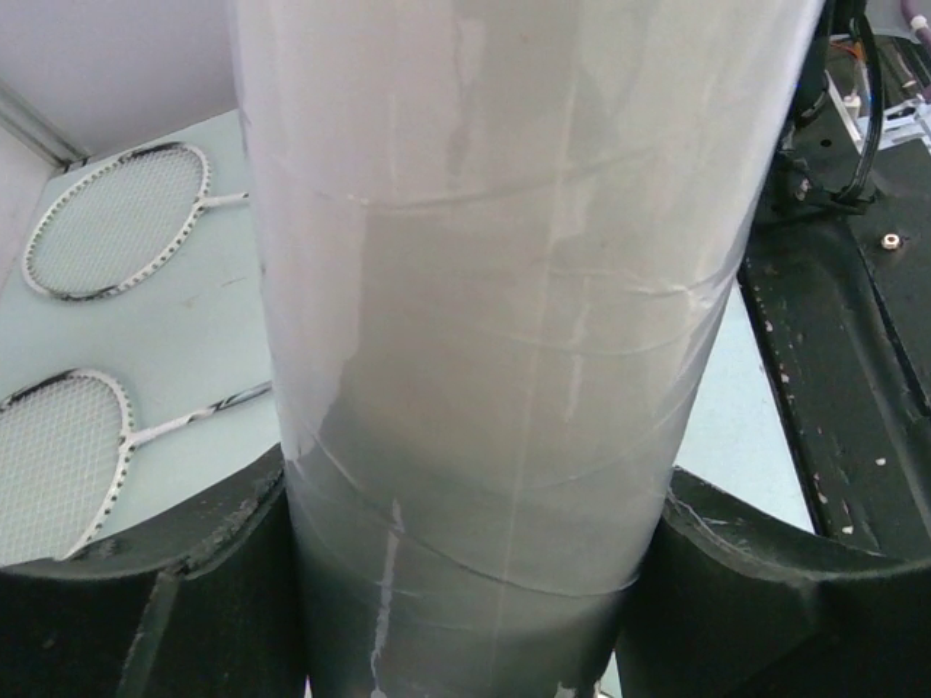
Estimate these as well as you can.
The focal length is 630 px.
the white tube at column 512, row 149 horizontal offset from tool tip - right: 0.5 centimetres
